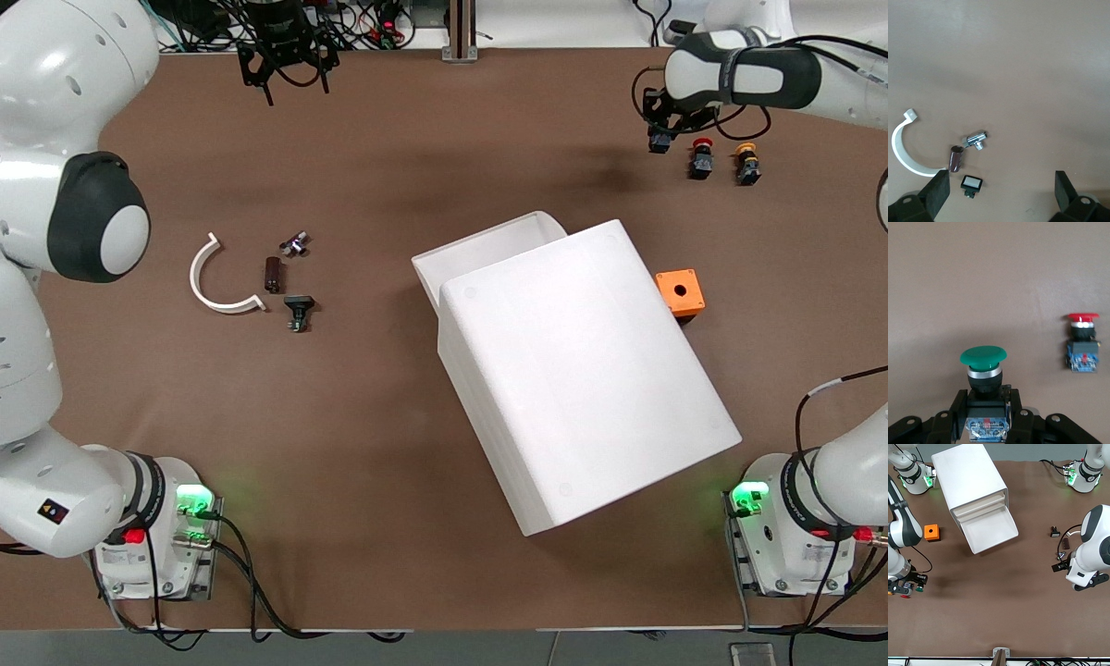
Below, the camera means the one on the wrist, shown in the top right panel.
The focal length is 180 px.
To be in line with the white curved clip at pixel (898, 147), the fingertips should slide 27.9 centimeters left.
Depth-wise, along the approach, the white curved clip at pixel (898, 147) lies in front of the fingers by 28.0 centimeters.
